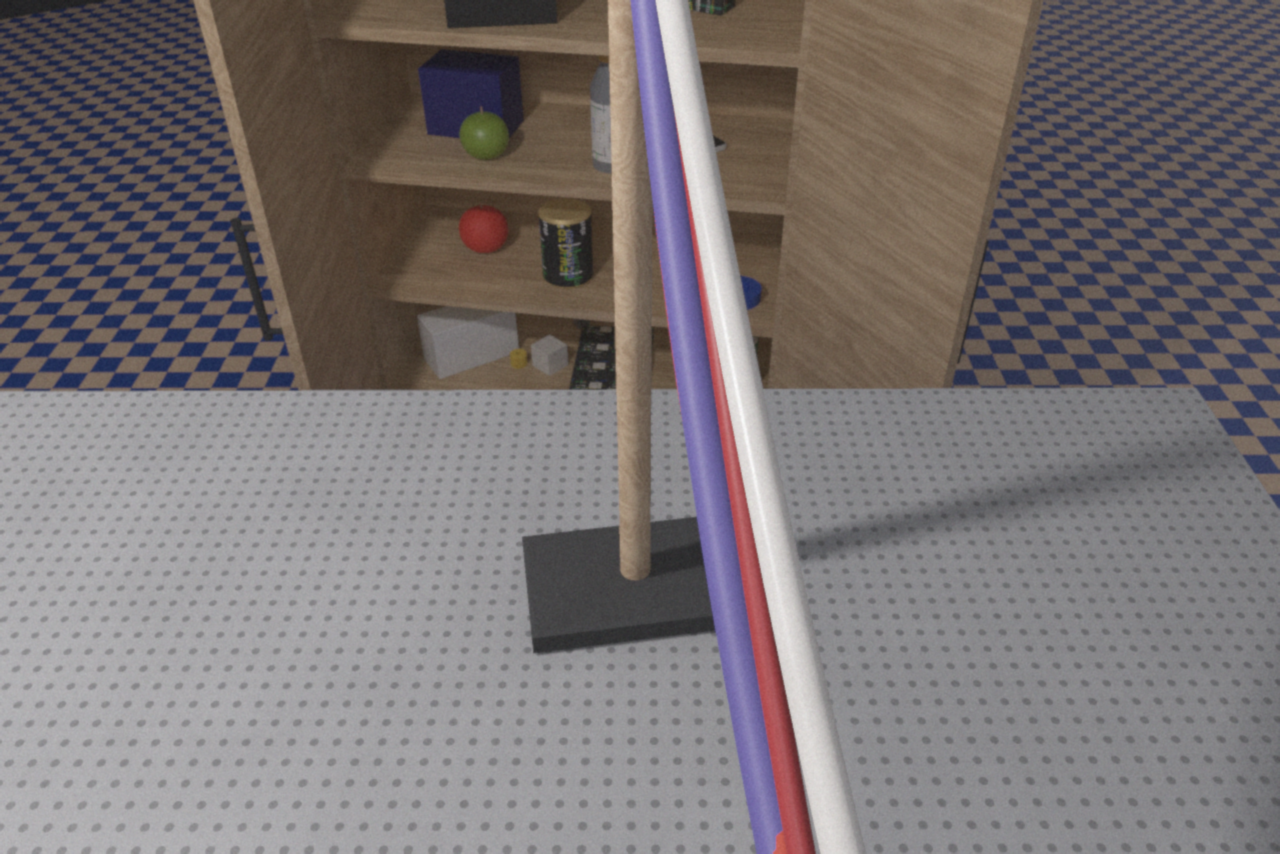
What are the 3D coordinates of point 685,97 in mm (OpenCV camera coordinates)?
(11, -80, 250)

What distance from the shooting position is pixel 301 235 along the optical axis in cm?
121.0

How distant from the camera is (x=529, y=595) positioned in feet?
1.61

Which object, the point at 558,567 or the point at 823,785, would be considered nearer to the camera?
the point at 823,785

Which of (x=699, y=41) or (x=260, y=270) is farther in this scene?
(x=260, y=270)

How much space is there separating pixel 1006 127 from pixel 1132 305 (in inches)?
40.19

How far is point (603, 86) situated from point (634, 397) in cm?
95.9

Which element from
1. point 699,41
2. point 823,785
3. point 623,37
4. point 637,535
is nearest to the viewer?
point 823,785

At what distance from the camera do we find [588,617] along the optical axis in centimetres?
47.9

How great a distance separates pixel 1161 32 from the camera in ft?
9.50

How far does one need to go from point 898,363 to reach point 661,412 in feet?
2.14

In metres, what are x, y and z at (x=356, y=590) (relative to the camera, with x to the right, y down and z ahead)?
(-0.140, 0.081, 0.512)

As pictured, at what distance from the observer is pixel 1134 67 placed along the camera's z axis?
8.839ft

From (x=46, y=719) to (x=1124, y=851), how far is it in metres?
0.46

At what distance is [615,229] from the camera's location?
1.247 feet

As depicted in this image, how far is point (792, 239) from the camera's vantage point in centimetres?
131.5

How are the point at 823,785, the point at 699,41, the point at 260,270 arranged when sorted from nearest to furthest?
the point at 823,785, the point at 699,41, the point at 260,270

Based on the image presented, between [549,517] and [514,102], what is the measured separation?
1.03 meters

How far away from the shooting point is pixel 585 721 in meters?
0.45

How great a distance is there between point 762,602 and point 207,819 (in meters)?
0.30

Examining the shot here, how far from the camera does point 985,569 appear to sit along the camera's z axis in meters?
0.52

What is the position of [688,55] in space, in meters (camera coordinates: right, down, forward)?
(0.012, -0.091, 0.254)
